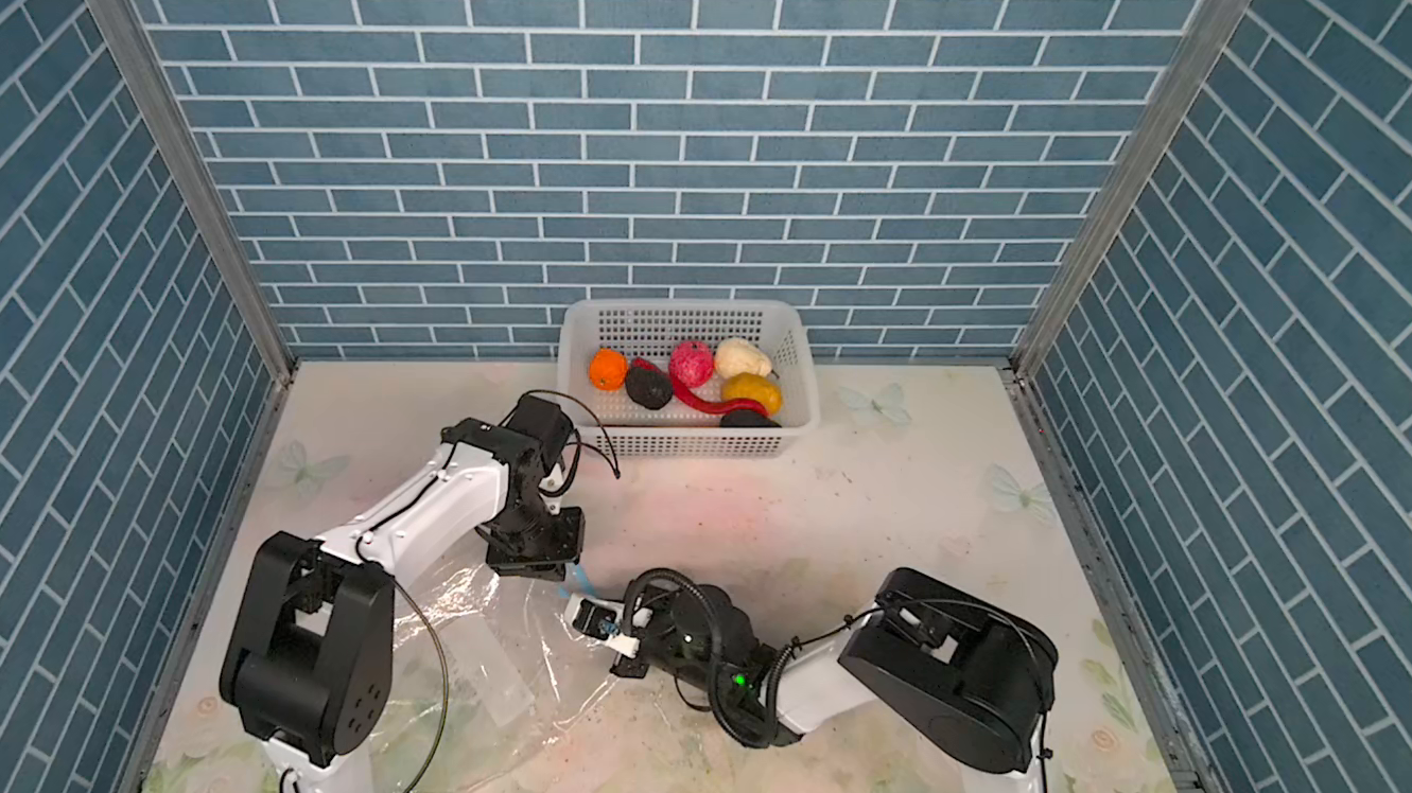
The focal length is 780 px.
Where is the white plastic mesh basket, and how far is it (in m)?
(607, 422), 1.163 m
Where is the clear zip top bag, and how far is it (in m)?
(497, 667), 0.910 m
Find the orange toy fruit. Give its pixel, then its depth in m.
(607, 369), 1.160 m
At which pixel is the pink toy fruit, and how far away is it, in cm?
(692, 362), 115.8 cm
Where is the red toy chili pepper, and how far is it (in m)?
(712, 407), 1.149 m
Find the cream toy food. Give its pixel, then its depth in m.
(734, 356), 1.163 m
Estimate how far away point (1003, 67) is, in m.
0.918
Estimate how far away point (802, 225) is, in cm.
107.8
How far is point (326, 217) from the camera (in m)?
1.065
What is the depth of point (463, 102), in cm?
94.0
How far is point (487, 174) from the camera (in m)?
1.024
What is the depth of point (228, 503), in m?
1.118
